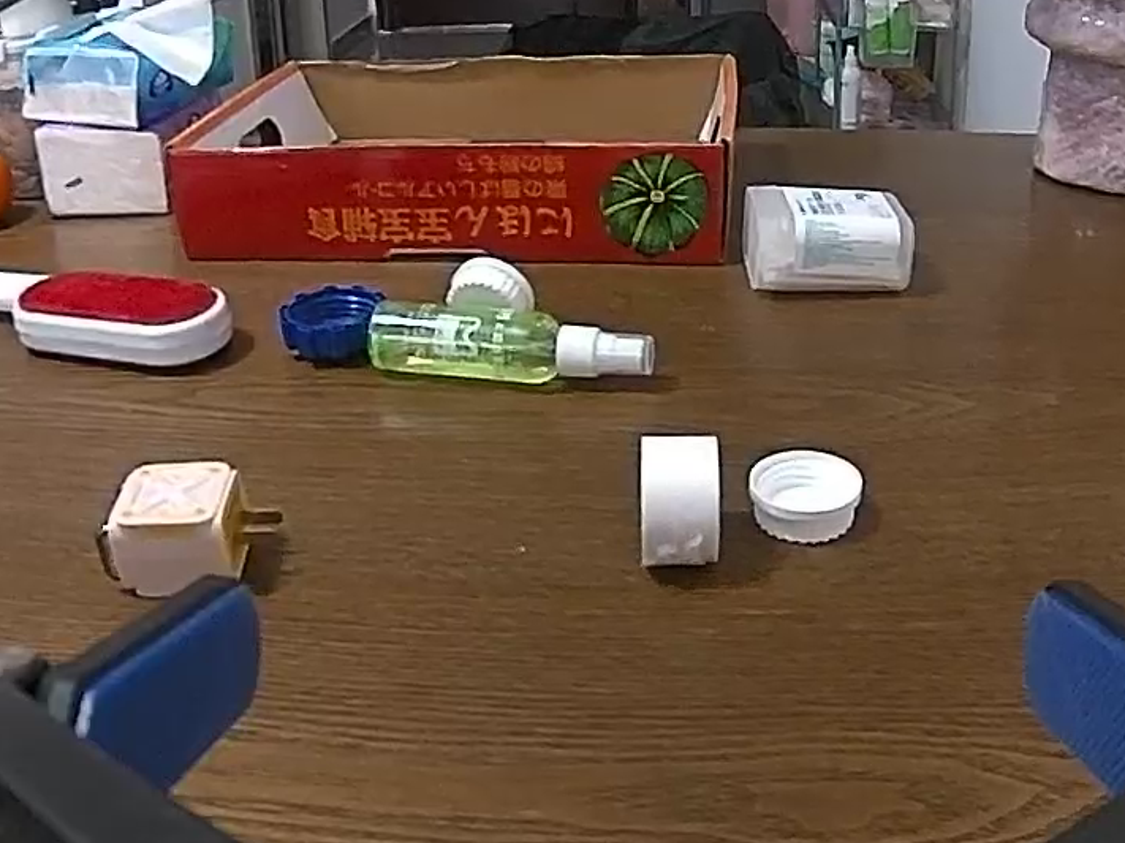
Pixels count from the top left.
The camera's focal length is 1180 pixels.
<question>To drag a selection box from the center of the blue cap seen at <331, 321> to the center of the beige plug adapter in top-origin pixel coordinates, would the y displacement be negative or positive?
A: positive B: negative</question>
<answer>A: positive</answer>
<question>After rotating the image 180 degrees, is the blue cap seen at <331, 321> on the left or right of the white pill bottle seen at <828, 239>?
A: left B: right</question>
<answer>B: right</answer>
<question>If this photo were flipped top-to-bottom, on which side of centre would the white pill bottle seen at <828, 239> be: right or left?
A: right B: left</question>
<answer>A: right</answer>
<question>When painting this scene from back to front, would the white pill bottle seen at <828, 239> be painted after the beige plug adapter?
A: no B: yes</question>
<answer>A: no</answer>
